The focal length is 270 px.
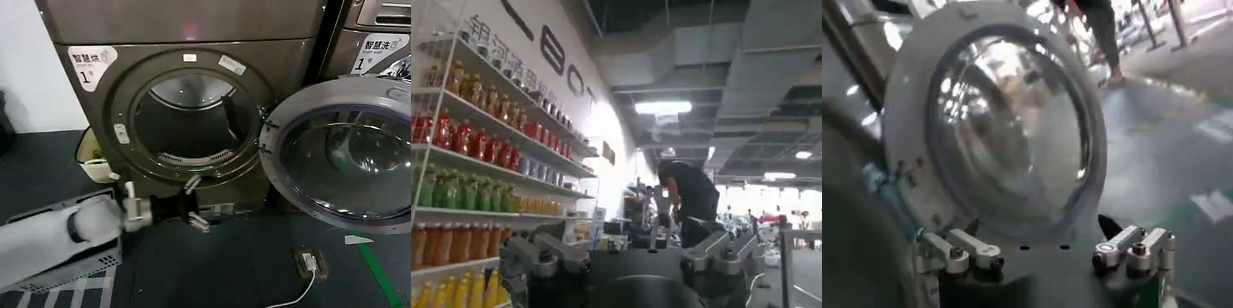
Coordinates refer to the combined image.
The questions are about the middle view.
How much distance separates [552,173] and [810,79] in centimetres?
313.2

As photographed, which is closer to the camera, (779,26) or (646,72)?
(779,26)

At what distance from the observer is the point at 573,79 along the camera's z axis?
3.089 metres

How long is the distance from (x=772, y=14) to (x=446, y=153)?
268.3cm

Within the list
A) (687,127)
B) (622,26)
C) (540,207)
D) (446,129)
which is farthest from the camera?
(687,127)

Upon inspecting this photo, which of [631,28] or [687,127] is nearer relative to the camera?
[631,28]

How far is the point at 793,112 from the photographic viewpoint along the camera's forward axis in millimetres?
4251

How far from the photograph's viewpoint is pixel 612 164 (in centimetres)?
427.5

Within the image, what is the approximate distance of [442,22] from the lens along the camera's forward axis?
1.460 m

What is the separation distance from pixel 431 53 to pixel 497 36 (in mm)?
686

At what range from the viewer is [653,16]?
3217 mm

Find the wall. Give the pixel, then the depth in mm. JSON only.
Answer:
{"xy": [557, 62], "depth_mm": 2750}

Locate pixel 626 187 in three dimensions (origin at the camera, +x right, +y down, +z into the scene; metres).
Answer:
(0.179, 0.614, 4.943)

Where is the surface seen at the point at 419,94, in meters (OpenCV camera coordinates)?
(-0.920, -0.279, 1.256)

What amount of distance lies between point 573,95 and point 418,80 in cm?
183.5

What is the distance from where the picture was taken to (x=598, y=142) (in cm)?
374.4

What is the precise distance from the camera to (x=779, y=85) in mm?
3140

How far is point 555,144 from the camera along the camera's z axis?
2.247 metres
